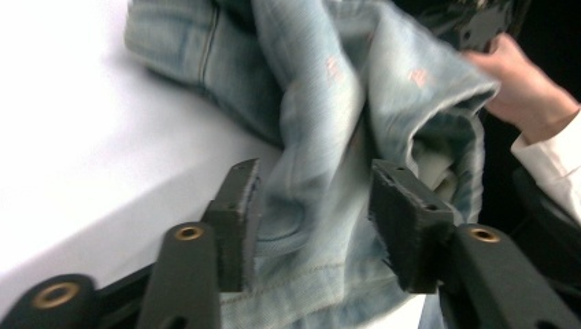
Does point (x=89, y=48) or point (x=155, y=236) sit farther from the camera? Reply in plain English.
point (x=89, y=48)
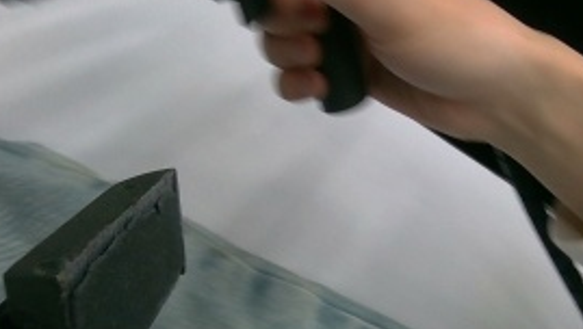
Does point (x=436, y=107) or point (x=477, y=215) sit farther from the camera? Reply in plain English.
point (x=477, y=215)
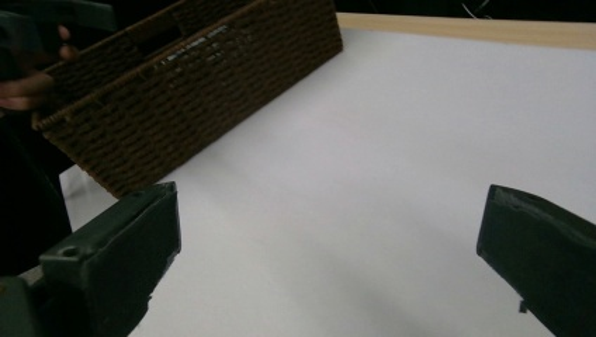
Does point (x=416, y=18) or point (x=352, y=150) sit farther from the camera? Reply in plain English.
point (x=416, y=18)
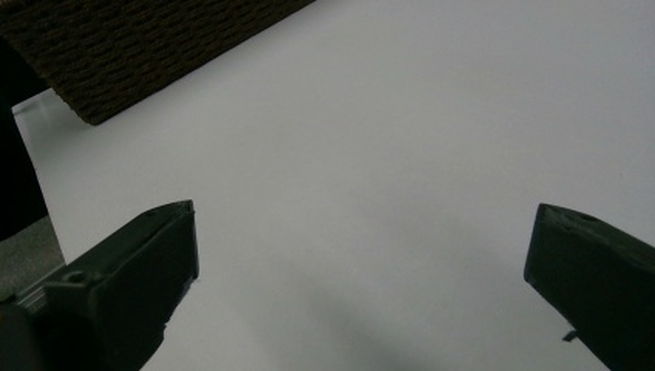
Does point (x=317, y=348) or point (x=251, y=266) sit farther from the camera? Reply in plain English.
point (x=251, y=266)
